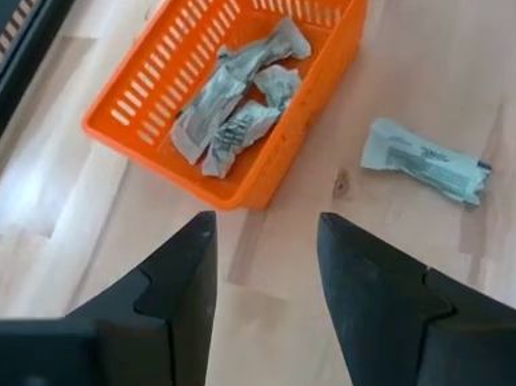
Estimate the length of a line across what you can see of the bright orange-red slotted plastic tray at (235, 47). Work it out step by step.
True size ≈ 11.3 cm
Edge pixels: (163, 5), (326, 100)
Size in the image = √((326 - 163)² + (100 - 5)²) = 189 px
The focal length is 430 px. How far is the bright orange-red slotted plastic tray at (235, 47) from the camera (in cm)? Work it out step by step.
Distance from the camera = focal length · true size / size in the image = 430 · 11.3 / 189 = 25.7 cm
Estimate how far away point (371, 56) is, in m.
0.26
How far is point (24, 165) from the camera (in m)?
0.33
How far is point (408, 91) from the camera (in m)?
0.24
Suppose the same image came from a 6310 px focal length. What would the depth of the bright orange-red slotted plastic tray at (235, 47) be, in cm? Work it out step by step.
Distance from the camera = focal length · true size / size in the image = 6310 · 11.3 / 189 = 377.3 cm
